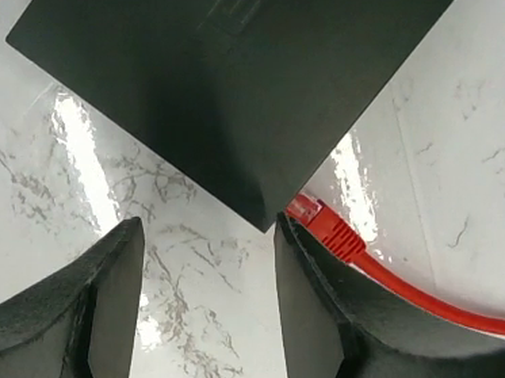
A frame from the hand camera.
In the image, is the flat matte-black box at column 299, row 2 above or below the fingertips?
Above

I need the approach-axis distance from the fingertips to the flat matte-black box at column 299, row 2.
5.6 centimeters

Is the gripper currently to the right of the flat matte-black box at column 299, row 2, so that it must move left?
No

